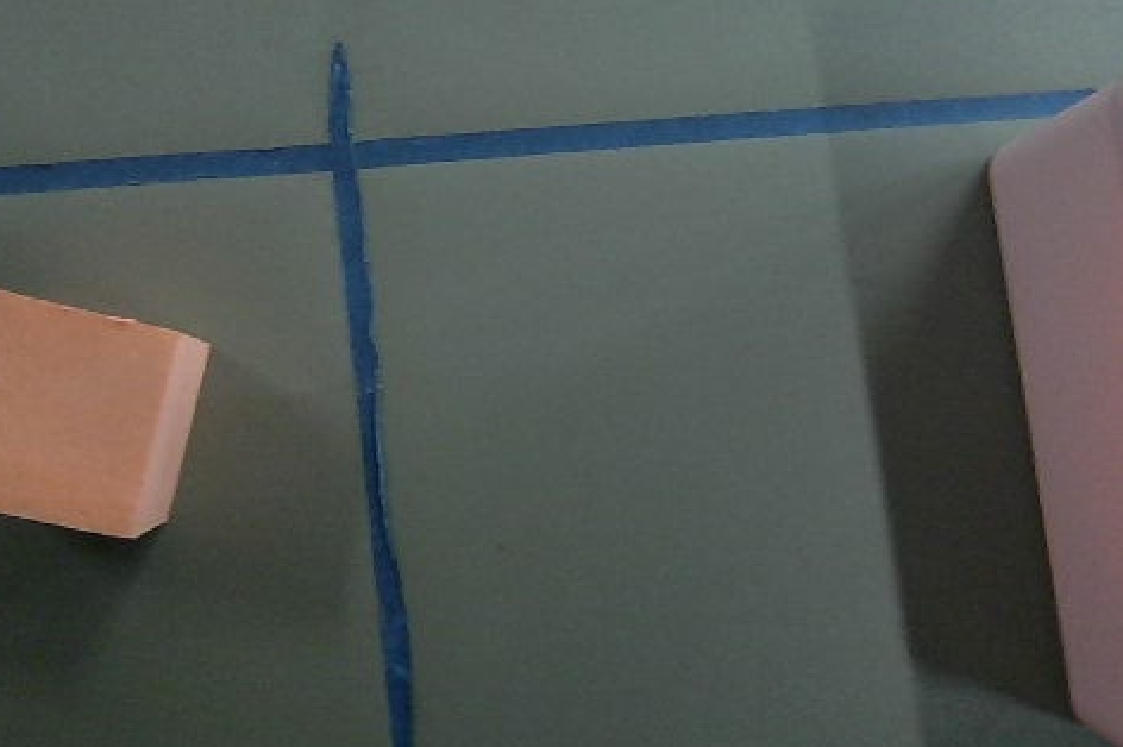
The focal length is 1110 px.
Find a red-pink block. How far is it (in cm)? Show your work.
Location: (60, 429)
Opposite edges: (39, 520), (89, 311)
Size in pixels = √((89 − 39)² + (520 − 311)²) = 215 px
Actual size ≈ 6.0 cm
Depth = focal length × actual size ÷ size in pixels = 1110 × 6.0 ÷ 215 = 31.0 cm
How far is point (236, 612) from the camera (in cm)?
37.5
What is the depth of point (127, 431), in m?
0.32
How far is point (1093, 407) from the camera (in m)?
0.37
